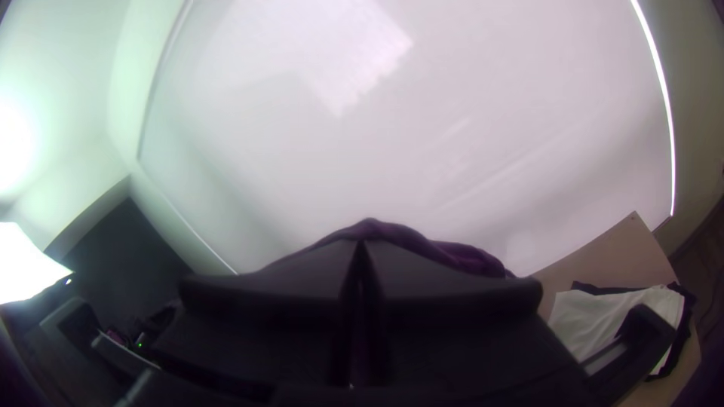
Of the surface at (443, 149) and the surface at (468, 27), which has the smaller depth?
1) the surface at (468, 27)
2) the surface at (443, 149)
Answer: 1)
What's the as-the-crow-flies distance from the surface at (468, 27) to the surface at (365, 199)?
1) 50 cm
2) 24 cm
3) 104 cm
4) 215 cm
Answer: 1)
Depth comparison between the surface at (160, 262) and the surface at (365, 199): which is farther?
1) the surface at (365, 199)
2) the surface at (160, 262)
Answer: 2)
Pick the nearer of the surface at (552, 267) and the surface at (274, 256).
1) the surface at (552, 267)
2) the surface at (274, 256)
Answer: 1)
Please tell me the depth of the surface at (410, 89) as seen from the camera.
1) 53 cm
2) 115 cm
Answer: 1)
What is the distance between the surface at (160, 262) and the surface at (552, 267), measured point to point?
1) 130 cm
2) 328 cm
3) 207 cm
Answer: 3)
